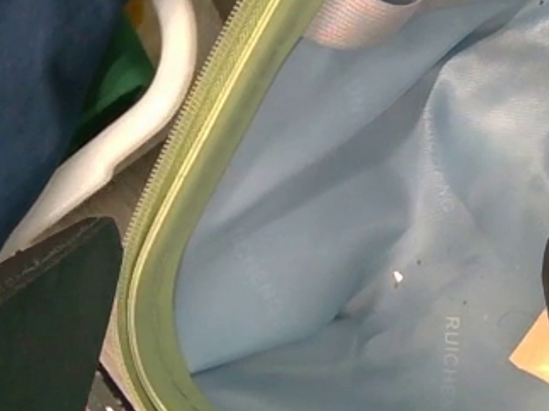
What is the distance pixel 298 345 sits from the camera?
0.957ft

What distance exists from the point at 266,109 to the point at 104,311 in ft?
0.362

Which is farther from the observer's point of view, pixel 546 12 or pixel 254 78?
pixel 546 12

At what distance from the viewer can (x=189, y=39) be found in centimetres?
26.5

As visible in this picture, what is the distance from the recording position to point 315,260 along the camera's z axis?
0.289 metres

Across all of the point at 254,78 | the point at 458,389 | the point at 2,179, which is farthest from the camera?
the point at 458,389

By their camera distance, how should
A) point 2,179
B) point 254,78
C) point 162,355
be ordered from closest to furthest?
point 254,78 < point 162,355 < point 2,179

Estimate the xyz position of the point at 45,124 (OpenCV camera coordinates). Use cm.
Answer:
(-8.2, -2.9, 27.1)

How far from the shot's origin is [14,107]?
27.2 centimetres

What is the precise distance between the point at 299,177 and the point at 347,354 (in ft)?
0.276

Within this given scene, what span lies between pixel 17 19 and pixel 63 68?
26mm

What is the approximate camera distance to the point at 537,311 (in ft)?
0.939

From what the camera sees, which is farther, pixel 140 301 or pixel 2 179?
pixel 2 179

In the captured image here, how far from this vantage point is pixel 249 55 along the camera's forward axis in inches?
8.75

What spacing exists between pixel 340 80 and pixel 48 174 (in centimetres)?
11.3

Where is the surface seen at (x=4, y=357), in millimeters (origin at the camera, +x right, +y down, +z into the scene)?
(-37, 21, 106)

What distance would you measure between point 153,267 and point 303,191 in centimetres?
6.4

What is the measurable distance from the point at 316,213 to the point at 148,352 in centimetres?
8.2

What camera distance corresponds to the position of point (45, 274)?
0.120 m

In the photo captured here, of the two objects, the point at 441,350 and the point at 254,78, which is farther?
the point at 441,350

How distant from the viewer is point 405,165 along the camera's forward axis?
0.301 metres

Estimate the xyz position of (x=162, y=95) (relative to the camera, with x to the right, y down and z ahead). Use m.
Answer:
(-0.040, -0.040, 0.267)

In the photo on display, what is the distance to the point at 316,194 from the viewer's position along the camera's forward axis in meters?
0.285
